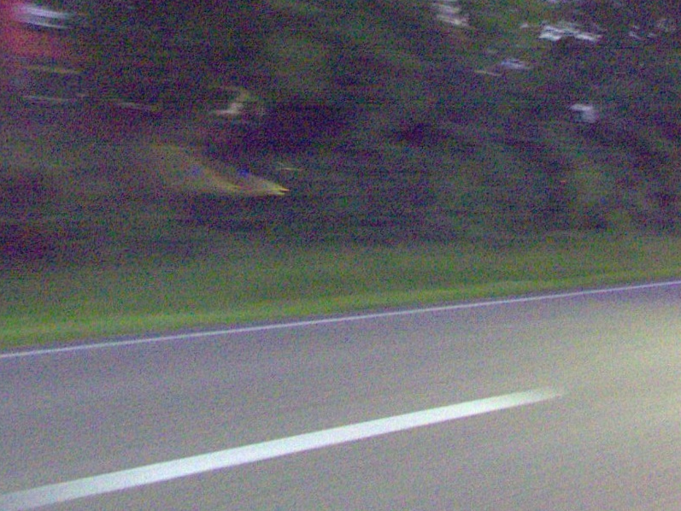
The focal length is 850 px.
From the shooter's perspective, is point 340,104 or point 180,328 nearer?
point 180,328

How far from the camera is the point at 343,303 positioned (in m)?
10.4

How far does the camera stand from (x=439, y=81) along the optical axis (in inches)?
665

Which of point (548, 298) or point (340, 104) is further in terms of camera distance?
point (340, 104)

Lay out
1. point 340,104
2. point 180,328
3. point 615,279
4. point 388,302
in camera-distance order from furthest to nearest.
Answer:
1. point 340,104
2. point 615,279
3. point 388,302
4. point 180,328

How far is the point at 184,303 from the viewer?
35.9 feet

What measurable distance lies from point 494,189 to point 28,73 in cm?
836

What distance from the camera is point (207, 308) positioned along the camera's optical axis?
10857 millimetres

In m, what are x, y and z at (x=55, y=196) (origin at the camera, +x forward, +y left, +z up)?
(12.84, 3.94, 0.84)

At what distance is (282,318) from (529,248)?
6.76 meters

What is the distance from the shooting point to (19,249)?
553 inches

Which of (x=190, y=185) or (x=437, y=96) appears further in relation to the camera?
(x=437, y=96)

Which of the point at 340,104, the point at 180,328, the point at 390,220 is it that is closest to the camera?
the point at 180,328

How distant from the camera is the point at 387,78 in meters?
14.8

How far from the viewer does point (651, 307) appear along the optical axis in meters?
9.77

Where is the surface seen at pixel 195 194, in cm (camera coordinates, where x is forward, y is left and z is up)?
(1386, 222, 94)

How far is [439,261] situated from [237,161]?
3.66m

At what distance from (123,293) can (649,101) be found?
1255cm

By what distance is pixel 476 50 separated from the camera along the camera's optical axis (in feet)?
53.4

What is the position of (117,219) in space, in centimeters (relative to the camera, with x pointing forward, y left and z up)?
(1315, 319, 54)

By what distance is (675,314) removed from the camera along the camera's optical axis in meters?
9.14

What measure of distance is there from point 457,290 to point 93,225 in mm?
5350

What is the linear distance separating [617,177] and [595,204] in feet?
5.69
